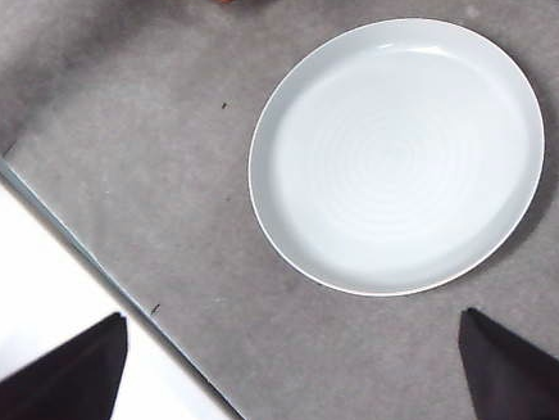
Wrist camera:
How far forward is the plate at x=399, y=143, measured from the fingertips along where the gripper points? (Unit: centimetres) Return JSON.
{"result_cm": 25.6}
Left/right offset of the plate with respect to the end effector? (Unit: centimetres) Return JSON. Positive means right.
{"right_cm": 6.8}
